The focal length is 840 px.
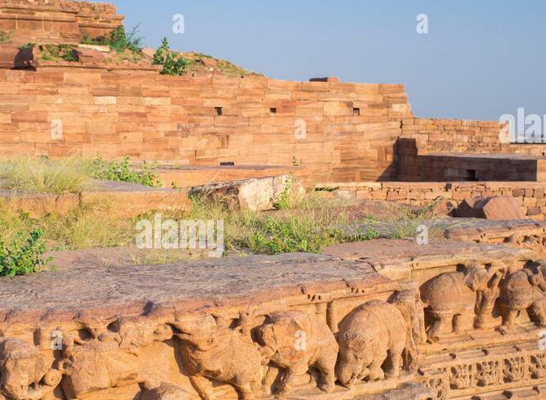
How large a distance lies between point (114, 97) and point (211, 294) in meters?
9.61

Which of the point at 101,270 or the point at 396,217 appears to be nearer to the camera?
the point at 101,270

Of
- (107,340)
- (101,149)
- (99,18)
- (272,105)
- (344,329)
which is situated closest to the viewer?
(107,340)

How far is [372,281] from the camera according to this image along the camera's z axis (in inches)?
172

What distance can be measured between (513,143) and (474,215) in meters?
9.86

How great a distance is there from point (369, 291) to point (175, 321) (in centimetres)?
120

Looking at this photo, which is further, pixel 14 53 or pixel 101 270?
pixel 14 53

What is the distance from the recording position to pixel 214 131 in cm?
1424

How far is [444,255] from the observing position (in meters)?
5.18

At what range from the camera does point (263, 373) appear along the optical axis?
12.7 ft

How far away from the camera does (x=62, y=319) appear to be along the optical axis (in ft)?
11.3

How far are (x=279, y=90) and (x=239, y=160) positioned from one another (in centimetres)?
155

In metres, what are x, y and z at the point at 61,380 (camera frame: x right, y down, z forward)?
(-0.88, 0.75, 3.40)

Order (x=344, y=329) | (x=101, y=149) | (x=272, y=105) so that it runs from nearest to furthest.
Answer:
(x=344, y=329) → (x=101, y=149) → (x=272, y=105)

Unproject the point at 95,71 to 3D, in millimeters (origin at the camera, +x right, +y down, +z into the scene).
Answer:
(-2692, -1948, 12711)

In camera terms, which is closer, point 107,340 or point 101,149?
point 107,340

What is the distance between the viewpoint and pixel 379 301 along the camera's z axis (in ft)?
14.2

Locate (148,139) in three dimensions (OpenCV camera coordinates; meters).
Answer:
(-1.99, -0.98, 13.39)

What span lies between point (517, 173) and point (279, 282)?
971 centimetres

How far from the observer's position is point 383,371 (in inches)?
172

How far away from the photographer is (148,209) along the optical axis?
709 cm

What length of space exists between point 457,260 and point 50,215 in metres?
3.03

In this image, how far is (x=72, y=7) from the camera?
1789 centimetres
